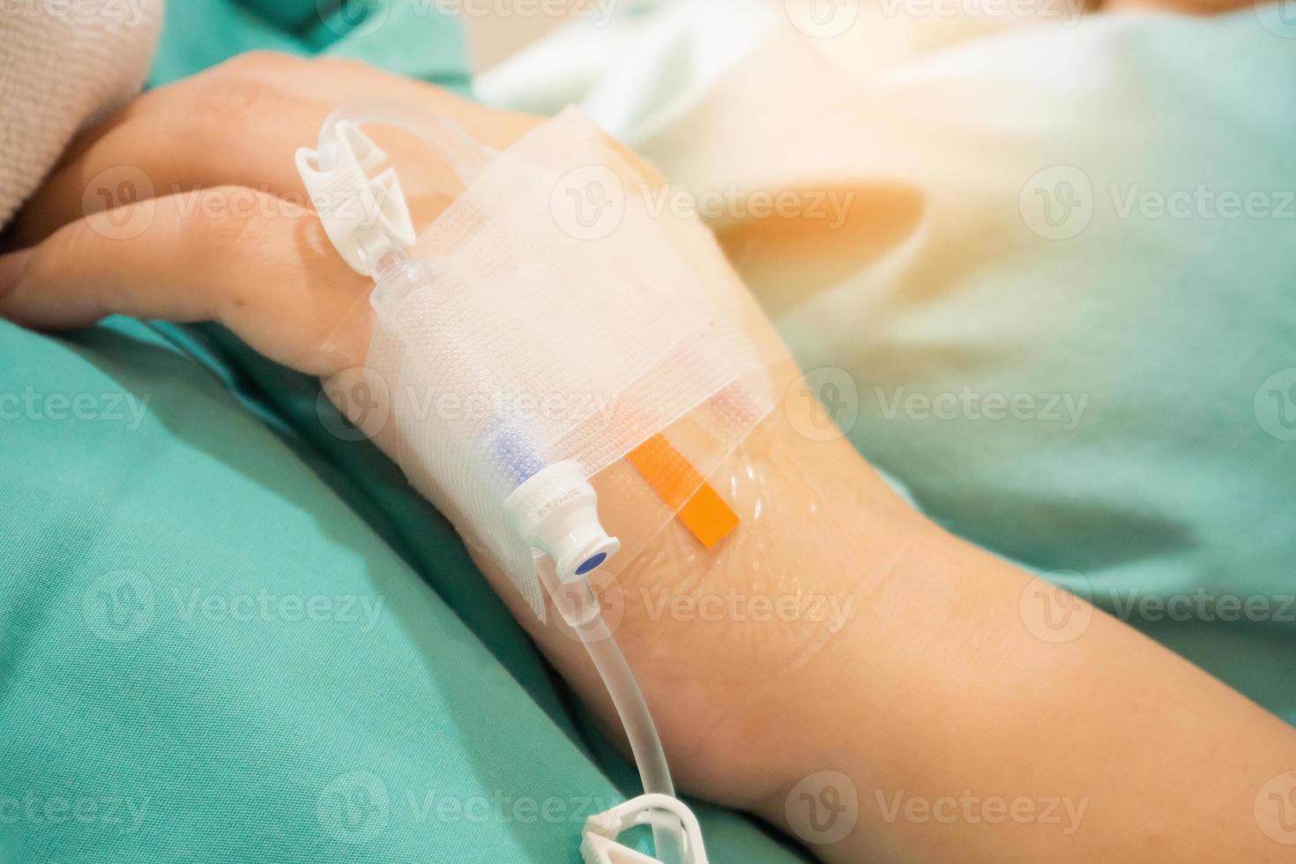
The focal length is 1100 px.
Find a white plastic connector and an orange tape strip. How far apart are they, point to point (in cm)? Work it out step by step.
White plastic connector: at (356, 197), depth ≈ 21.1 cm
Orange tape strip: at (683, 490), depth ≈ 21.7 cm
Offset across the image ≈ 8.4 cm
Depth offset = 21.7 - 21.1 = 0.6 cm
Straight-line distance = √(offset across the image² + depth offset²) = √(8.4² + 0.6²) = 8.4 cm
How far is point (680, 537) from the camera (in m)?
0.221
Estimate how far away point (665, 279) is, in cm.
22.9
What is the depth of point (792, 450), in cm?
23.8
